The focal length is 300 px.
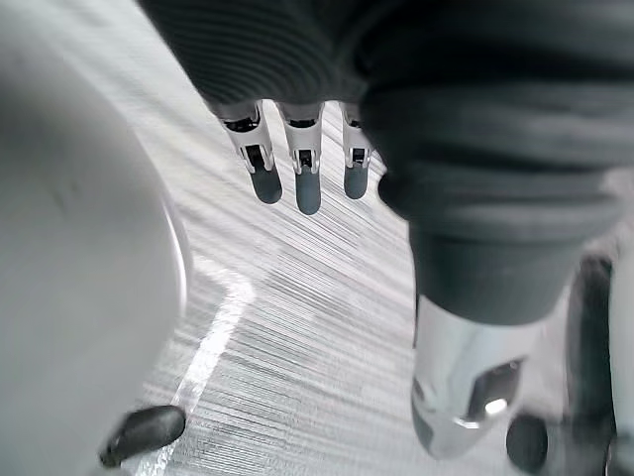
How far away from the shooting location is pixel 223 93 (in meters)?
0.077

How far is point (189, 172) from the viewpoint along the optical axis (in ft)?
1.793

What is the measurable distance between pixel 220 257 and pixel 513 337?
1.776 feet

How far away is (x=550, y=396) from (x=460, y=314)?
1.214m

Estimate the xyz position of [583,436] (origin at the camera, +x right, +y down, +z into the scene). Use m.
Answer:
(0.817, 0.601, 0.930)

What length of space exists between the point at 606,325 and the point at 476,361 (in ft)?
4.650

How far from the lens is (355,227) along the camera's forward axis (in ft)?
2.255

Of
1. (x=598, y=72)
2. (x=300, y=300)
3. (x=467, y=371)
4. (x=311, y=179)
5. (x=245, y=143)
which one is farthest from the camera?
(x=300, y=300)

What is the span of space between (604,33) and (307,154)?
0.131 meters

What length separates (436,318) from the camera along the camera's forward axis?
2.58 inches

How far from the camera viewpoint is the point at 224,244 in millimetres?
556

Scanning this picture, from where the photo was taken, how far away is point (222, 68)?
0.066 meters

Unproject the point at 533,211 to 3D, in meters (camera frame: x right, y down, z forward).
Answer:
(0.036, -0.006, 0.052)

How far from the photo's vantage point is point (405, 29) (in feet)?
0.146

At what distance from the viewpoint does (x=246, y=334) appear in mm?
550

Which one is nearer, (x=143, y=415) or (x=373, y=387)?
(x=143, y=415)

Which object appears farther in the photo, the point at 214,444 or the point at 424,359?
the point at 214,444

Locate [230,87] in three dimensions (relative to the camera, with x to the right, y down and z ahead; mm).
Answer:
(-23, -39, 73)

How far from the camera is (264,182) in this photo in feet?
0.506

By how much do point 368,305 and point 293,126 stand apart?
58.6cm

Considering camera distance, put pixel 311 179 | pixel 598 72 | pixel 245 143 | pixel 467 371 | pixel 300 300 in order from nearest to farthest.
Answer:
pixel 598 72 < pixel 467 371 < pixel 245 143 < pixel 311 179 < pixel 300 300

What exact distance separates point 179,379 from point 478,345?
54.7cm
